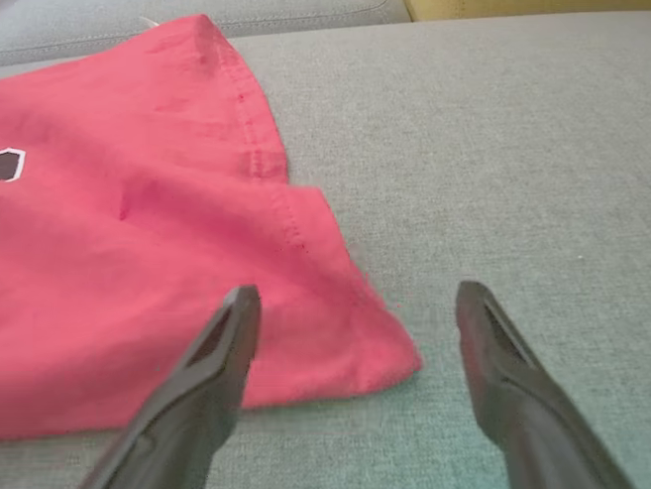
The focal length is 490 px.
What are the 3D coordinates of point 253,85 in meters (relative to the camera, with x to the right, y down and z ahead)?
(-0.043, -0.094, 0.296)

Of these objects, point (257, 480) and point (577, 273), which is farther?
point (577, 273)

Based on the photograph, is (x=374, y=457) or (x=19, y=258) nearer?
(x=374, y=457)

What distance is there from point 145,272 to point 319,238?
6.0 centimetres

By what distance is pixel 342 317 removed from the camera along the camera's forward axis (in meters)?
0.16

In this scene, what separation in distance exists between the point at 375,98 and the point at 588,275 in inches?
6.05

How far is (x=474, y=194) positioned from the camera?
0.674 ft

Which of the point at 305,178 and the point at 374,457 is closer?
the point at 374,457

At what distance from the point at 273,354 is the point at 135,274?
0.182 ft

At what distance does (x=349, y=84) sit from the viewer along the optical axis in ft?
0.95

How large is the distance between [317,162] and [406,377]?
11.7 cm

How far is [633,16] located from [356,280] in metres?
0.40

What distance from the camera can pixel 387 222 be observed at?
198 millimetres

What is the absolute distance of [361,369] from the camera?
149mm

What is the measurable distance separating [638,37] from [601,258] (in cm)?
25.3

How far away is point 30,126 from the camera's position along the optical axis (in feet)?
0.84

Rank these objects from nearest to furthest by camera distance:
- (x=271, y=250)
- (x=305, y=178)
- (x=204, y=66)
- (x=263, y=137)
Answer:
(x=271, y=250), (x=305, y=178), (x=263, y=137), (x=204, y=66)

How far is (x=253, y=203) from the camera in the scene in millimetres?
170

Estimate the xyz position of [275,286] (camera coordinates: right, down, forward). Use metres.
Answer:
(-0.016, 0.014, 0.160)

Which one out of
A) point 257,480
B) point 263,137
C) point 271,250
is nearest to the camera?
point 257,480

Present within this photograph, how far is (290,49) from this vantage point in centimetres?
35.3

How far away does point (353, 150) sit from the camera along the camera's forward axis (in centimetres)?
23.6

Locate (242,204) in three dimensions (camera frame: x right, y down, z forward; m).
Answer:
(-0.029, -0.014, 0.171)
